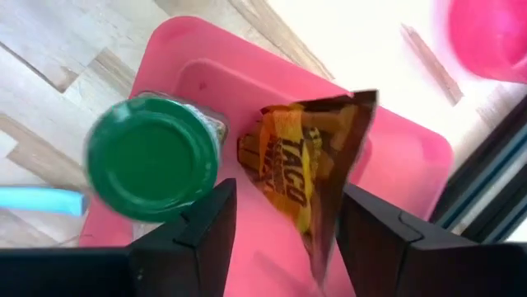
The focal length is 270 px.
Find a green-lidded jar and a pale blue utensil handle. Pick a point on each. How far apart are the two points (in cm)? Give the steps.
Green-lidded jar: at (156, 139), depth ≈ 8.9 cm
Pale blue utensil handle: at (30, 198), depth ≈ 17.7 cm
Gap across the image ≈ 12.6 cm
Depth gap = 17.7 - 8.9 = 8.8 cm
Distance = √(gap across the image² + depth gap²) = √(12.6² + 8.8²) = 15.4 cm
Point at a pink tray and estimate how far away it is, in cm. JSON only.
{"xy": [203, 66], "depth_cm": 19.2}
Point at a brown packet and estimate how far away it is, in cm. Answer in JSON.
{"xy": [299, 151], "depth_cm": 11.9}
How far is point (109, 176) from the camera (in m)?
0.087
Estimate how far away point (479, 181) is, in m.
0.230
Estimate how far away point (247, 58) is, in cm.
19.6
